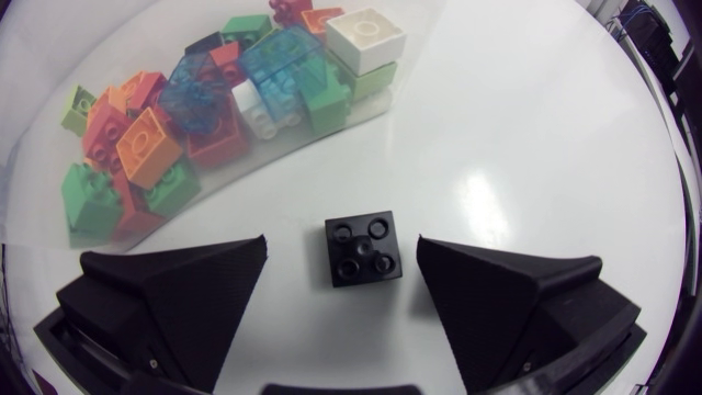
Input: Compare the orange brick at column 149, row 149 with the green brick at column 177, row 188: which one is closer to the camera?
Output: orange brick
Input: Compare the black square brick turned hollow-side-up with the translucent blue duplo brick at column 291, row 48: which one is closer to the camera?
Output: translucent blue duplo brick
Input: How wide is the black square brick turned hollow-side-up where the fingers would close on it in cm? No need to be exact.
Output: 3
